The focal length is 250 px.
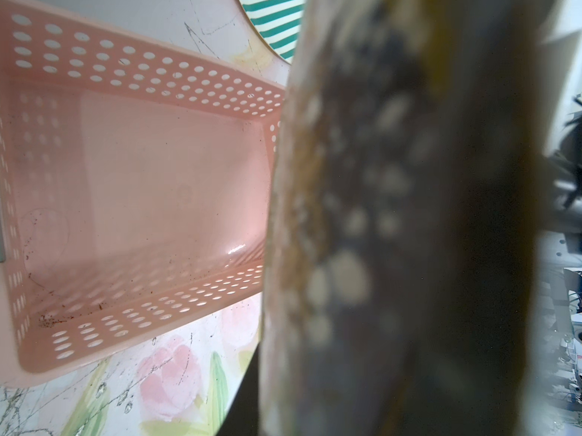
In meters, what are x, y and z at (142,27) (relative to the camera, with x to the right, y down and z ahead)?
(-0.162, -0.194, 0.269)

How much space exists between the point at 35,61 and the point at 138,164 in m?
0.097

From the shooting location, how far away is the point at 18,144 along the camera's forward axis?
0.195 m

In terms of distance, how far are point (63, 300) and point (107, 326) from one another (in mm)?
51

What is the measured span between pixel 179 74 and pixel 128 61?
0.139ft

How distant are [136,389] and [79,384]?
0.046 metres

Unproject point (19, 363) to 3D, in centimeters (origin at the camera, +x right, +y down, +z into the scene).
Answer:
(-14.2, 7.1, 13.4)

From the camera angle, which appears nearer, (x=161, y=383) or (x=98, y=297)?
(x=98, y=297)

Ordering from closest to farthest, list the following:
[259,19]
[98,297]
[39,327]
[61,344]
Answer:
[61,344]
[39,327]
[98,297]
[259,19]

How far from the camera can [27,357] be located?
0.480ft

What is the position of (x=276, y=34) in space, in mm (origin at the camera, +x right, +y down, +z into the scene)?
(-25, -286, 412)

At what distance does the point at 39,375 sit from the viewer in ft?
0.453

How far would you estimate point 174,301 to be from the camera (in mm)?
229

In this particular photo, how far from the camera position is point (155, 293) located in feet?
0.835

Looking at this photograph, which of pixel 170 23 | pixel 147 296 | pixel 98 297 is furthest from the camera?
pixel 170 23

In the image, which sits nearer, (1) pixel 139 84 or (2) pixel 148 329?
(2) pixel 148 329

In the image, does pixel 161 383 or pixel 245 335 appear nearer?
pixel 161 383

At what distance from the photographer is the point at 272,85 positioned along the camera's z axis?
288 mm

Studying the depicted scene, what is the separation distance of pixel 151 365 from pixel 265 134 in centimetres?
29.7

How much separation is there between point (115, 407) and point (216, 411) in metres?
0.105

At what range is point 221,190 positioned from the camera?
31.6 cm

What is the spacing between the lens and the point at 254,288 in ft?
0.832

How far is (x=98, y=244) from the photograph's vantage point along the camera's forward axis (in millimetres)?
226
